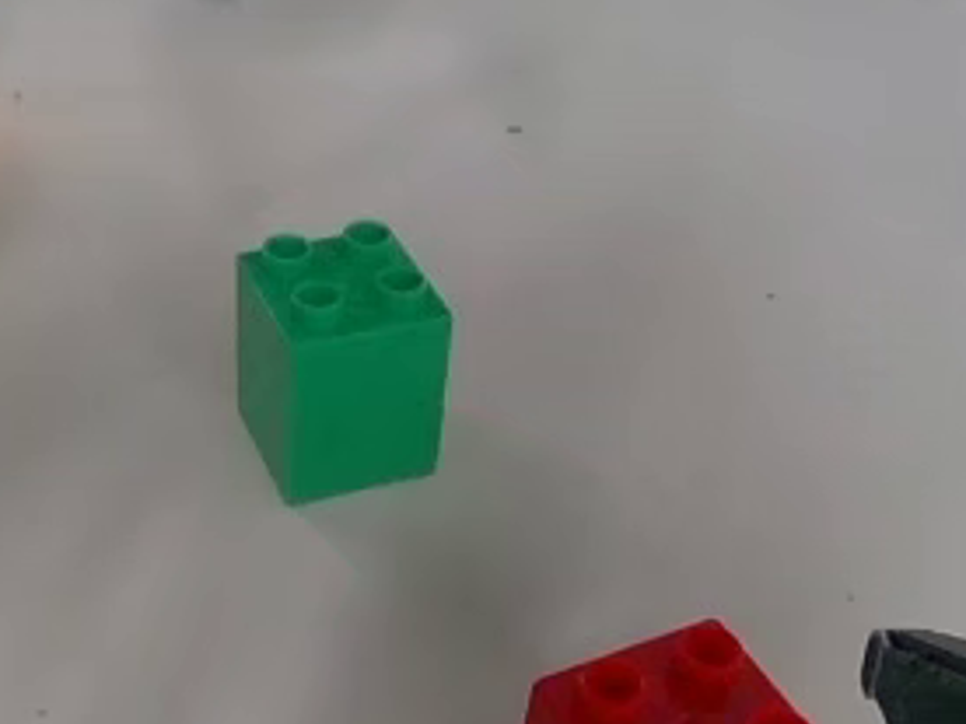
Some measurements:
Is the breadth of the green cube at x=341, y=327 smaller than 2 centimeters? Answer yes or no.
no

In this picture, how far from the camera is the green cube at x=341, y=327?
245 millimeters

